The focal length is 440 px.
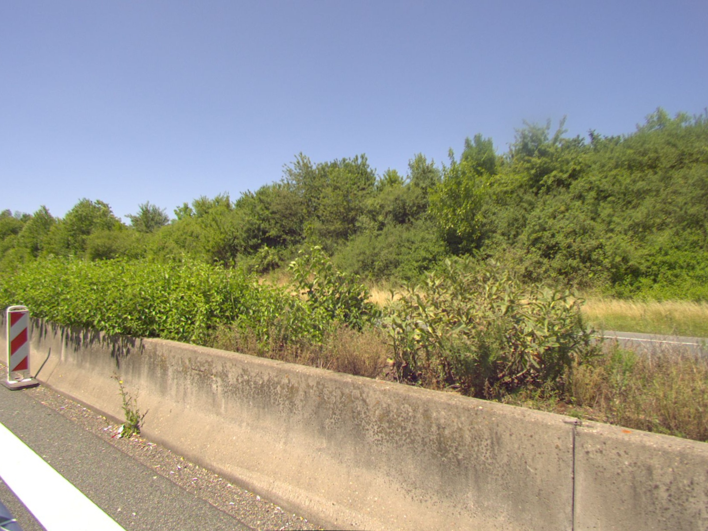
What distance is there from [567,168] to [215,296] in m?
26.9

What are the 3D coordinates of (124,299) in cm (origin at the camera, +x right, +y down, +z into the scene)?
(-239, 35, 443)

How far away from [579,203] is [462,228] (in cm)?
602

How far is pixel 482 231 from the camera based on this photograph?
28.0 metres

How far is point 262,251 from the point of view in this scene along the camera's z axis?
39.0 meters

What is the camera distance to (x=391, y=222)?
1253 inches

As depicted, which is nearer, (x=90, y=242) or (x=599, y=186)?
(x=599, y=186)

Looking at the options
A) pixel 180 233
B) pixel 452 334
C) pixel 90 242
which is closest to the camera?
pixel 452 334

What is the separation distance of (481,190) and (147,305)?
24.0 meters

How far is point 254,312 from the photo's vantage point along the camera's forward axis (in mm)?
4687

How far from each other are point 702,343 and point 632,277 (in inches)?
808

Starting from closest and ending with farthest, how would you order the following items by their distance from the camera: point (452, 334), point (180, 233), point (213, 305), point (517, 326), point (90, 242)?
1. point (213, 305)
2. point (452, 334)
3. point (517, 326)
4. point (180, 233)
5. point (90, 242)

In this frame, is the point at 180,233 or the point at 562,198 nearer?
the point at 562,198

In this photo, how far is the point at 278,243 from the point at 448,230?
18.5 meters

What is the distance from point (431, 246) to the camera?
27268 millimetres

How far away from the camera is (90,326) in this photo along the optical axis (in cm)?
494

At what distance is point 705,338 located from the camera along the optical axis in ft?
10.2

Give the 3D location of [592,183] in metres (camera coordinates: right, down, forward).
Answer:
(13.39, -4.50, 25.99)

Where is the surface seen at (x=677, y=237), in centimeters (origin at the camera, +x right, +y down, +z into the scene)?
(1466, -126, 2131)

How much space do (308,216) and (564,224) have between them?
22.4 meters

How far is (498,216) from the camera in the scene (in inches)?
1112

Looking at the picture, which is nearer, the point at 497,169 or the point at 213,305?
the point at 213,305

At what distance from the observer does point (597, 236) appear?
22510 millimetres
